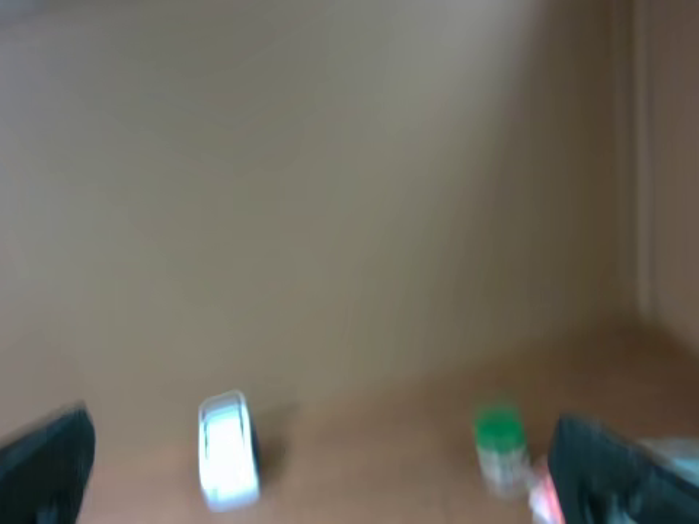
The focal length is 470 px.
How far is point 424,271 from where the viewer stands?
2.727 ft

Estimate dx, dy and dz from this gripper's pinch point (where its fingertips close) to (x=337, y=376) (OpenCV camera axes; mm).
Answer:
(-19, 180, 795)

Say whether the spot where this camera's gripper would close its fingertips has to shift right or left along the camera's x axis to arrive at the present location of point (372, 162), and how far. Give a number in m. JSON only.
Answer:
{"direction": "right", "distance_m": 0.040}

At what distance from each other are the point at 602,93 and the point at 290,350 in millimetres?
663

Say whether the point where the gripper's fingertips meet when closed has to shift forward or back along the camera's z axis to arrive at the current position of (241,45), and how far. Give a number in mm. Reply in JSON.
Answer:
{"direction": "forward", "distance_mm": 563}

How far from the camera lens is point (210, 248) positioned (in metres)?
0.763

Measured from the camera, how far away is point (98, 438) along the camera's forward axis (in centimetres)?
87.6

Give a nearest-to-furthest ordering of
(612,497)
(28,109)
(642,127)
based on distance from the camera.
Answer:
(612,497), (28,109), (642,127)

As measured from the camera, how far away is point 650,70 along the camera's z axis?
735 millimetres

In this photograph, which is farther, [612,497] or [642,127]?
[642,127]

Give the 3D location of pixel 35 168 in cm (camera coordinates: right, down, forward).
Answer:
(-47.3, -14.1, 67.9)

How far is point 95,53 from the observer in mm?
635

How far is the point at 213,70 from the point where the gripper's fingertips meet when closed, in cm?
67.6

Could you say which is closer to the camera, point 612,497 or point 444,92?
point 612,497

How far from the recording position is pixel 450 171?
2.521 feet

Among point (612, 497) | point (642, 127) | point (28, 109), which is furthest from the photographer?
point (642, 127)

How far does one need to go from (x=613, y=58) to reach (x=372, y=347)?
1.985 feet

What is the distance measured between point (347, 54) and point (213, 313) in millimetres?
472

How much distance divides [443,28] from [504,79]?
0.123m

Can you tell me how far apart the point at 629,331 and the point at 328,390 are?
0.568 meters

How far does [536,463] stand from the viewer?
69.0cm

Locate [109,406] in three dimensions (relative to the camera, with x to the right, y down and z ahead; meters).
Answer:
(-0.448, 0.271, 0.853)

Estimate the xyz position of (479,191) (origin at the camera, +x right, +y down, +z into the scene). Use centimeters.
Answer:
(21.3, -11.6, 78.9)

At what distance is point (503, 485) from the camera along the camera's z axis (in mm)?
652

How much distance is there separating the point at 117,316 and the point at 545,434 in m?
0.718

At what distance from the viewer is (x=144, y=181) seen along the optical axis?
0.709 meters

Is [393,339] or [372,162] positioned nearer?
[372,162]
